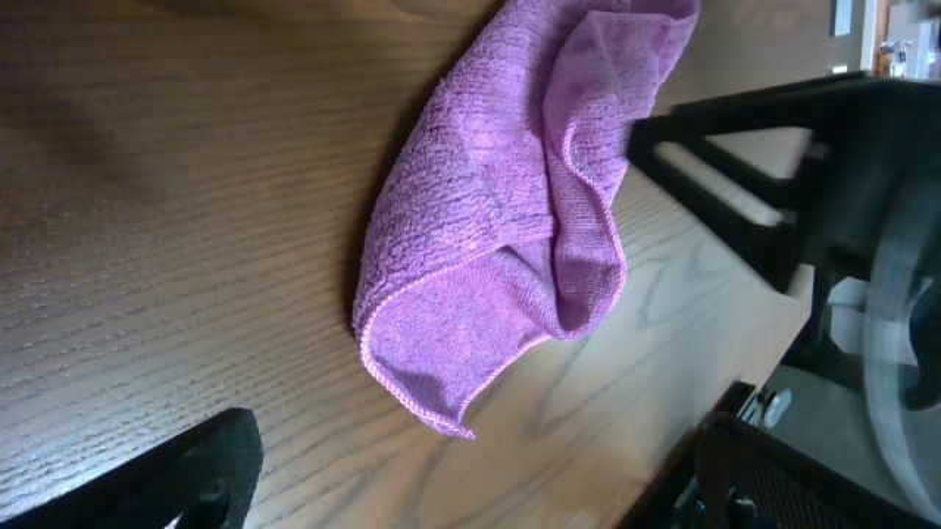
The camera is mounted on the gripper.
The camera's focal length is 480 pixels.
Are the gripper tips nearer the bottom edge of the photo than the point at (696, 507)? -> no
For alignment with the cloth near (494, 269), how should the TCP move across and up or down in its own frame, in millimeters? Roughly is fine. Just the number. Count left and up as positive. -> [-10, -30]
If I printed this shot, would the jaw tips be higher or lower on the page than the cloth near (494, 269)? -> lower
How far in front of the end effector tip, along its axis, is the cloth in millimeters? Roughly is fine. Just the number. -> 133
